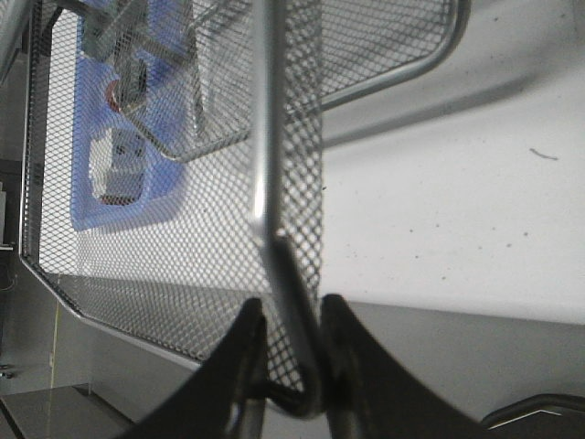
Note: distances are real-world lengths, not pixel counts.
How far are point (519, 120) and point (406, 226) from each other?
0.066m

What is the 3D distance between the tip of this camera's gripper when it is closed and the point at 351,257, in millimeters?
125

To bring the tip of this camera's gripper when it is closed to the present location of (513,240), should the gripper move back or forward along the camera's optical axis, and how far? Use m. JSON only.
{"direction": "forward", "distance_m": 0.059}

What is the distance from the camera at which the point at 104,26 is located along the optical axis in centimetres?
26.7

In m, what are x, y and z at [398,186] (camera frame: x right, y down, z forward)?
(0.053, -0.011, 0.218)

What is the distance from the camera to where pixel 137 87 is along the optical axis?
0.278m

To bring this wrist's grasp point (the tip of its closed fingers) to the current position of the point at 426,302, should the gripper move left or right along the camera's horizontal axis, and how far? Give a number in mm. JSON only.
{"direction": "right", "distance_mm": 59}

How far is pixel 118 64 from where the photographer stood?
27.5cm

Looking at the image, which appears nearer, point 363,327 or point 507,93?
point 363,327

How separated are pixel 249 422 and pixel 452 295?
142 millimetres

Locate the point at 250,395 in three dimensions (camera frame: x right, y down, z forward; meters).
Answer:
(-0.007, 0.032, 0.079)

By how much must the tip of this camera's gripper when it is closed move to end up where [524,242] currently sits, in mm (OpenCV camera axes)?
(86, -19, 56)

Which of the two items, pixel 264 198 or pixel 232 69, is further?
pixel 232 69

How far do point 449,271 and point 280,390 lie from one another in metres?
0.121

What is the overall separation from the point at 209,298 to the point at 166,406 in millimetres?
116

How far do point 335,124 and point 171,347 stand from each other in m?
0.147

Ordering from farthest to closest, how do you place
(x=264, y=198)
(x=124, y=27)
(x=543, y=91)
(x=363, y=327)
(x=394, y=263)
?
(x=124, y=27), (x=394, y=263), (x=543, y=91), (x=363, y=327), (x=264, y=198)

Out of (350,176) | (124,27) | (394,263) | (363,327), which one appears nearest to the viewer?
(363,327)

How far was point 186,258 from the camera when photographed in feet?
0.701

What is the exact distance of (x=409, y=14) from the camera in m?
0.219

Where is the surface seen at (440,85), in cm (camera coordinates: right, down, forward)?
(6.8, -5.6, 20.4)

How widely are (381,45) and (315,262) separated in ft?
0.388

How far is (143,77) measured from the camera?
278 millimetres

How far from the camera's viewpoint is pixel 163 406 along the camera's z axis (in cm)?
6.9

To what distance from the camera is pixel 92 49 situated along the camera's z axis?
0.886ft

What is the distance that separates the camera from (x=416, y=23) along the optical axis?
0.216 meters

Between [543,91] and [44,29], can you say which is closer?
[543,91]
